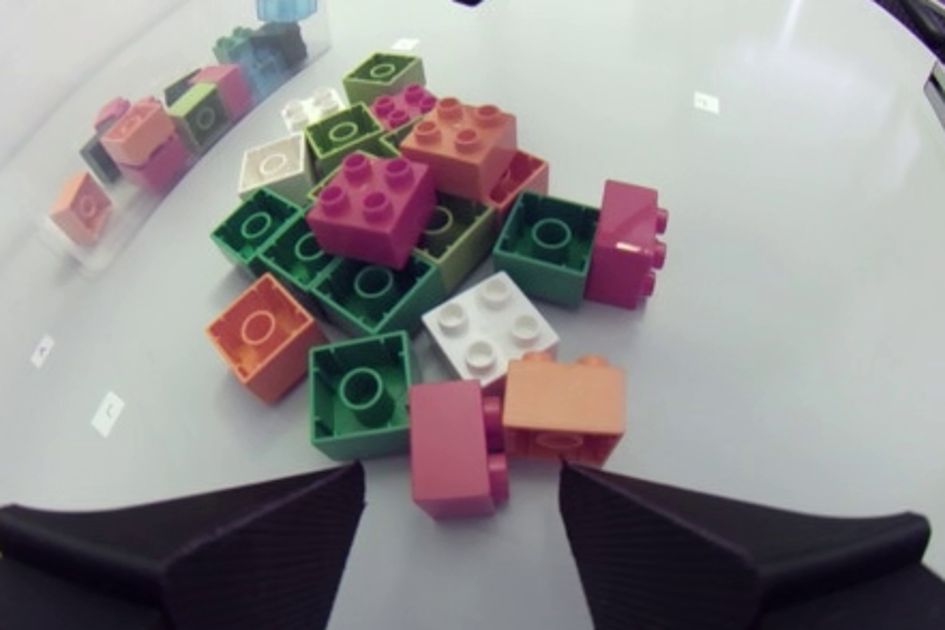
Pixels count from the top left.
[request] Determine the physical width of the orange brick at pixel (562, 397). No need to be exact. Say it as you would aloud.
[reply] three centimetres
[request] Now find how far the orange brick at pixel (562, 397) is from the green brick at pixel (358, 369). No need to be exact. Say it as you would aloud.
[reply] six centimetres
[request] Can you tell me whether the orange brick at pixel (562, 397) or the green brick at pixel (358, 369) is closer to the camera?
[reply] the orange brick
